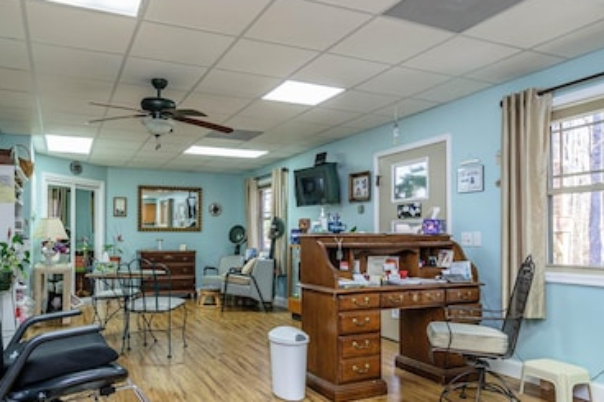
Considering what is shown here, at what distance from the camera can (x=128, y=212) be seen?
28.5 ft

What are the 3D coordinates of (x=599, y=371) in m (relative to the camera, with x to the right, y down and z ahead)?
(2.10, 1.22, 3.26)

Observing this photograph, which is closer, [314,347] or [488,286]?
[314,347]

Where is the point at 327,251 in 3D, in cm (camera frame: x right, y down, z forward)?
(20, 43, 369)

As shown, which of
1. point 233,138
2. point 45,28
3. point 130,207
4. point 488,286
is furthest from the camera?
point 130,207

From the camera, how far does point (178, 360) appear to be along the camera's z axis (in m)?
4.18

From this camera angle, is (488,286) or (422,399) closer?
(422,399)

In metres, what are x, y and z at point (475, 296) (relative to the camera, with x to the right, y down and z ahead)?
(1.48, 0.84, 3.97)

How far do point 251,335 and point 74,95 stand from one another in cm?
319

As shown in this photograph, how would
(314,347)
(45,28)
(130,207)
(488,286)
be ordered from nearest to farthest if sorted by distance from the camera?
(45,28), (314,347), (488,286), (130,207)

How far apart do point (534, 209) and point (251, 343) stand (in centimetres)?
307

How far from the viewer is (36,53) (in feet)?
11.1

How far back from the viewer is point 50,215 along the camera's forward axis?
7496 mm

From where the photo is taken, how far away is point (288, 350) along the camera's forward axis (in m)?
3.21

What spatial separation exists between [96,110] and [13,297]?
213cm

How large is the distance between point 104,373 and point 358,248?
261 centimetres

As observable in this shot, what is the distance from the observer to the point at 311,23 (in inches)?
121

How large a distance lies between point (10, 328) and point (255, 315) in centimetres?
327

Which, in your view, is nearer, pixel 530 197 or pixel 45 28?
pixel 45 28

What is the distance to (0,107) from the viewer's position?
4.71 m

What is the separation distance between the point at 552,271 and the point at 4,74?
4684 mm

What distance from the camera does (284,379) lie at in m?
3.22

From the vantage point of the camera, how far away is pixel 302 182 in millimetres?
6772
